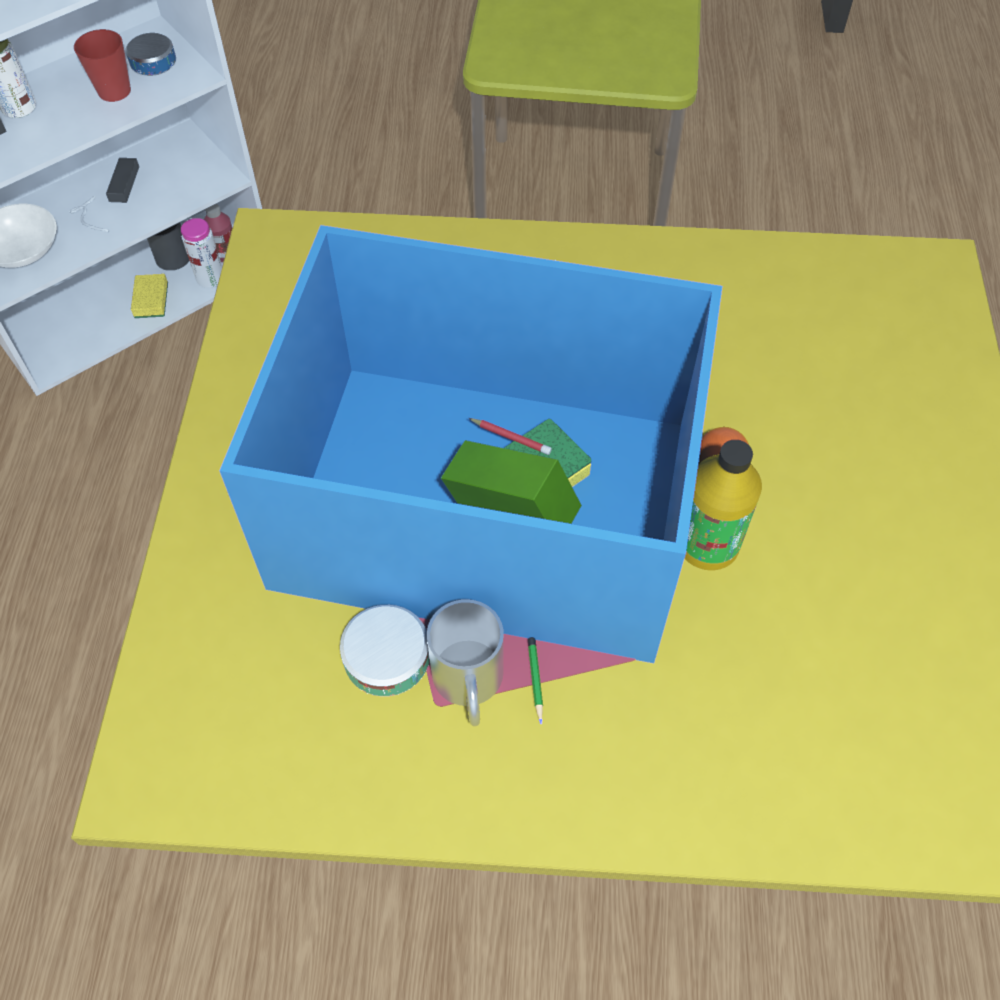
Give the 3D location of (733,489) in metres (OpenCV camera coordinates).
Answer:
(0.218, -0.010, 1.039)

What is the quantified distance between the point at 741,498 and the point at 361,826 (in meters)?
0.463

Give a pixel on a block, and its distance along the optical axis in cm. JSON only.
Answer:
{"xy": [511, 482], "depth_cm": 105.2}

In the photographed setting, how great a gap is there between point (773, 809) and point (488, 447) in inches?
16.98

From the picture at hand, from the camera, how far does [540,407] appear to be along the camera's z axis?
4.122 ft

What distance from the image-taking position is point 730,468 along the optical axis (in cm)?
102.2

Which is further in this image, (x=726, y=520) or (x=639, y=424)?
(x=639, y=424)

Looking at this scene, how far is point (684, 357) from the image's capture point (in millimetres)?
1146

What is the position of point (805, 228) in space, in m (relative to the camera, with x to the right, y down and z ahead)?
(0.689, -0.612, 2.505)

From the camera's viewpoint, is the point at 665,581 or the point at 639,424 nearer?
the point at 665,581

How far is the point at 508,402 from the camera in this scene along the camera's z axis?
126.0cm

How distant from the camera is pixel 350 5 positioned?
294.4 cm

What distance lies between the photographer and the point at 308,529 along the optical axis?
1.007 m

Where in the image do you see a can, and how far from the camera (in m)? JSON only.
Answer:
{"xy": [385, 650], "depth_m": 1.060}

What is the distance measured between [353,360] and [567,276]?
30.3 centimetres

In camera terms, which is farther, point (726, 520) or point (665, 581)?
point (726, 520)

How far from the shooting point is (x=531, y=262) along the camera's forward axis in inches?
42.49

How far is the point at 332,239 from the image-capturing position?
110.7cm

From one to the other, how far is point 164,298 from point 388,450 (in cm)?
133.5
